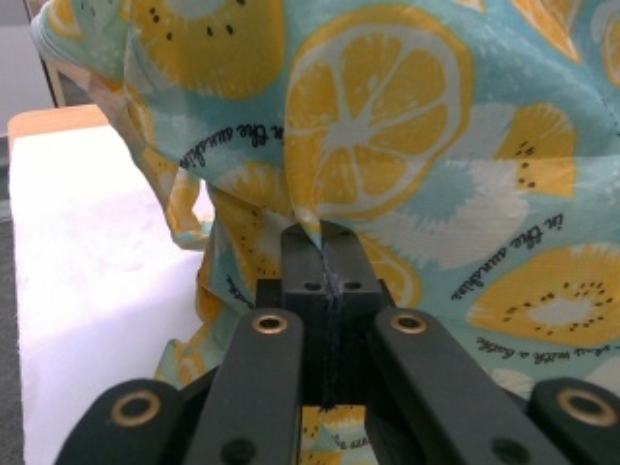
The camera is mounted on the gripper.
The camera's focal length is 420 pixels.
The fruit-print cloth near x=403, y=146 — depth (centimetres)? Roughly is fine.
12 cm

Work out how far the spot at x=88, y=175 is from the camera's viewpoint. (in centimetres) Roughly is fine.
37 cm

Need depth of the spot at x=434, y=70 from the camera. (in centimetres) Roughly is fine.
10 cm

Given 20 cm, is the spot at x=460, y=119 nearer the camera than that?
yes

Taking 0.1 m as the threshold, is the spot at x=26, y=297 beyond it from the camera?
yes

